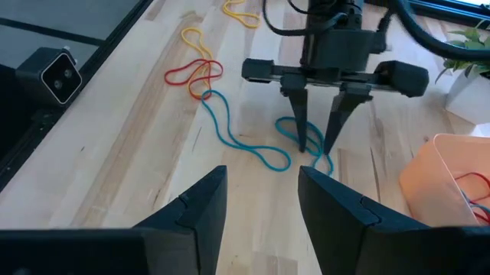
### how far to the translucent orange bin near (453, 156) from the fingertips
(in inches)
11 inches

